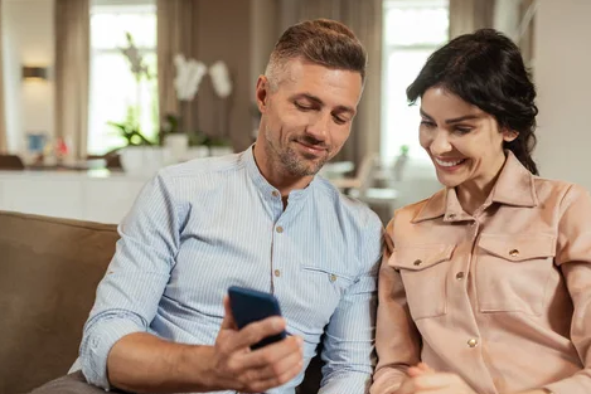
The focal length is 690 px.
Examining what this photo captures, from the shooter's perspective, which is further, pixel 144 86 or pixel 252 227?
pixel 144 86

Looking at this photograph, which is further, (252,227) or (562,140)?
(562,140)

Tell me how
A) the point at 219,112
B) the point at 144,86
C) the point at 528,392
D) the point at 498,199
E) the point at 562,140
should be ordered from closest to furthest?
the point at 528,392 → the point at 498,199 → the point at 562,140 → the point at 219,112 → the point at 144,86

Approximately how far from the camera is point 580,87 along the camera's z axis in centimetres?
383

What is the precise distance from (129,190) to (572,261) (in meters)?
2.47

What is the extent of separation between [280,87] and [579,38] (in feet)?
9.51

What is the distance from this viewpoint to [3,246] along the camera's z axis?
1788 millimetres

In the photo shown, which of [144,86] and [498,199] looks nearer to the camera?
[498,199]

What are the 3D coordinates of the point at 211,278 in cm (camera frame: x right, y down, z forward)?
(-17, 17, 143)

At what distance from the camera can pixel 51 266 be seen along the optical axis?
1.75m

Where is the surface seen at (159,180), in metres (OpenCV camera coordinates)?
(-0.29, -0.03, 1.49)

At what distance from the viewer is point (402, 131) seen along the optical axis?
9.45 metres

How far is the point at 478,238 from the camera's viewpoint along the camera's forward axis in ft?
4.45

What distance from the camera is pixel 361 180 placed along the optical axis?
22.1 feet

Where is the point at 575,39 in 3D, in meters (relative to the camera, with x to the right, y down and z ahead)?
(1.55, -0.87, 3.82)

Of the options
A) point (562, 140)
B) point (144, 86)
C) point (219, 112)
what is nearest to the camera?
point (562, 140)

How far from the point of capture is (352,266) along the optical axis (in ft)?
4.93

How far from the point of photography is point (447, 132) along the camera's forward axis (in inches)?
53.2

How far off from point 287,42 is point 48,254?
81 centimetres

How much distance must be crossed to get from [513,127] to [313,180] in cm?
45

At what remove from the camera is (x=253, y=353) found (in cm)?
101

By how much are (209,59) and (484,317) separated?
291 inches

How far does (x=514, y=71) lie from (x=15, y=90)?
10.3 metres
